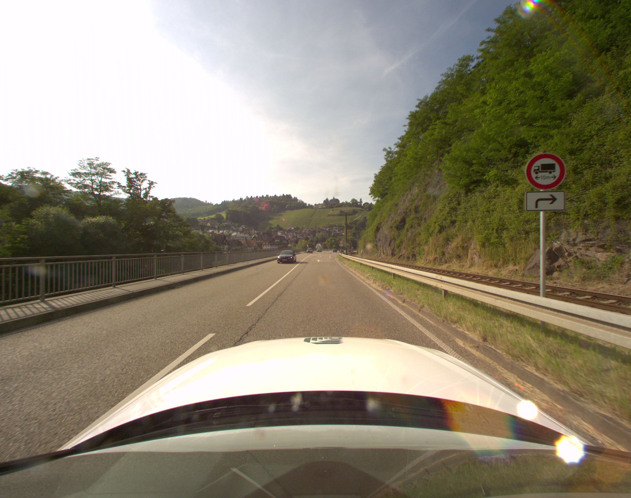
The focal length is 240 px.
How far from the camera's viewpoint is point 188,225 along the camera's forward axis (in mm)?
60993

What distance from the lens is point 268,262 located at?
28076mm

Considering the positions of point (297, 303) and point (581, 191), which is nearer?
point (297, 303)

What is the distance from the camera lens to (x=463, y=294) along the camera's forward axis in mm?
4687

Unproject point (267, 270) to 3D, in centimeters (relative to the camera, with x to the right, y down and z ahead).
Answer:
(-399, 170, 1805)

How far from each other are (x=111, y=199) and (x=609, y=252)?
67221mm

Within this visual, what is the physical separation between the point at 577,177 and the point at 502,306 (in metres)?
13.0

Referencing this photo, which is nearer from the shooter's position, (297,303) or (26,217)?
(297,303)

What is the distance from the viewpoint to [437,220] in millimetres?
22912

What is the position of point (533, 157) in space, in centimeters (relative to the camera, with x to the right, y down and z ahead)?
(343, -143, 380)

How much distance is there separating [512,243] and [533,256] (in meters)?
1.70

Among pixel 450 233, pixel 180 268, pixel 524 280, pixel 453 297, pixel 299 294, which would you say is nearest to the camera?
pixel 453 297

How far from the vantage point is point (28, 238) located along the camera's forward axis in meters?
26.8

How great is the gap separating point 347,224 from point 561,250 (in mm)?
28283

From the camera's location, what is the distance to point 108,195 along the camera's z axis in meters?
45.2

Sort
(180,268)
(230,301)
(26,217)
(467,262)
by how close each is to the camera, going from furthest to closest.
(26,217), (467,262), (180,268), (230,301)

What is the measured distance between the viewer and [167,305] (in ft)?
22.0

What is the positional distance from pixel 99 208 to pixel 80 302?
169 ft

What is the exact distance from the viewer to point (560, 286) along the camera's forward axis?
9076 millimetres

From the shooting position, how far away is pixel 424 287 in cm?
719

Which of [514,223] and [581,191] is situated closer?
[581,191]

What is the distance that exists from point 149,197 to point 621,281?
65.7m

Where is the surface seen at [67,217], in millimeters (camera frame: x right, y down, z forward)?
(-32248, -3804, 30200)
